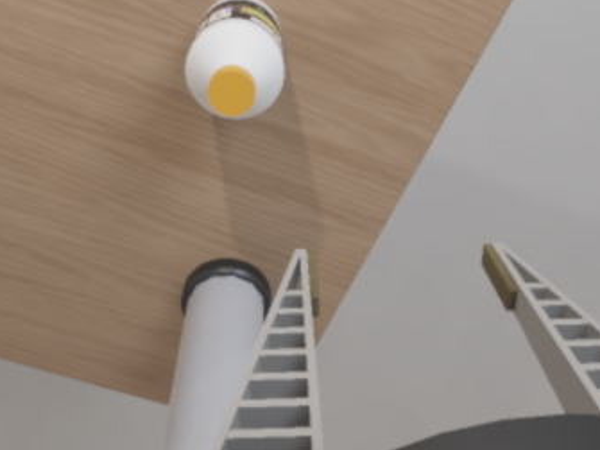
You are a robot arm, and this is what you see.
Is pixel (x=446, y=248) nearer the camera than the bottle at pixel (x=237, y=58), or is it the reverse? bottle at pixel (x=237, y=58)
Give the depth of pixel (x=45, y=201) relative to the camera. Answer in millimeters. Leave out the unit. 572
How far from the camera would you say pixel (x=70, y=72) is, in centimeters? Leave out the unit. 51.0
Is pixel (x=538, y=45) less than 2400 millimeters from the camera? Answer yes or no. Yes
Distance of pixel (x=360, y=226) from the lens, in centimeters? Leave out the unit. 60.1
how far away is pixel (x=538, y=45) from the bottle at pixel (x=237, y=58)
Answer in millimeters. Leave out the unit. 1205
